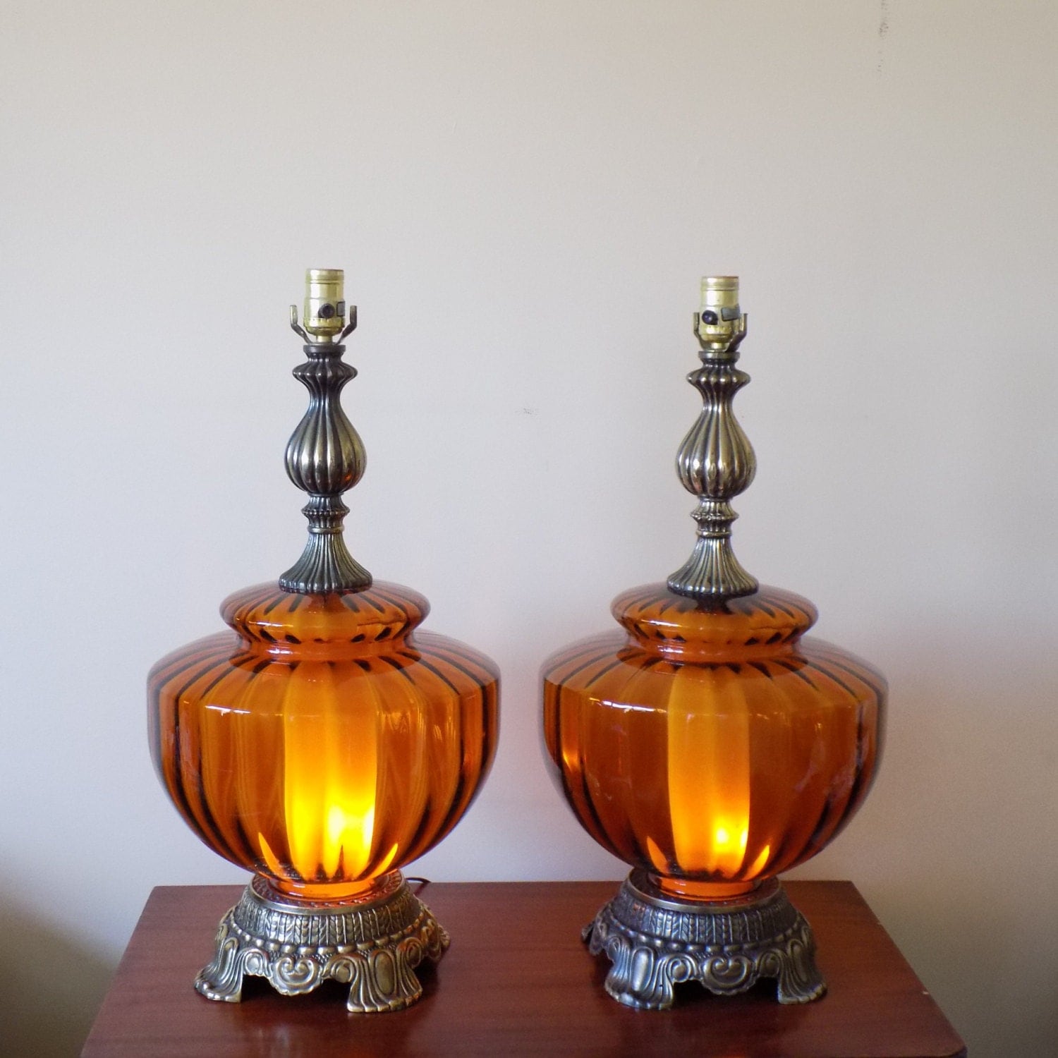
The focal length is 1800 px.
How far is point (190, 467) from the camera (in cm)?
171.0
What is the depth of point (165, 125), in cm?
165.7
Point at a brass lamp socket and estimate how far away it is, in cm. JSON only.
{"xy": [719, 313], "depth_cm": 147.7}
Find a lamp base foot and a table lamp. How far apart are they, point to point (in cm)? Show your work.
Lamp base foot: pixel (326, 945), depth ~ 148.5 cm
Table lamp: pixel (323, 734), depth ~ 142.2 cm
Gap in the image plane ~ 18.1 cm
Depth gap = 148.5 - 142.2 = 6.3 cm
Total distance = sqrt(gap in the image plane**2 + depth gap**2) = sqrt(18.1**2 + 6.3**2) = 19.2 cm
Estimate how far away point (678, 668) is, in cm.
147.5
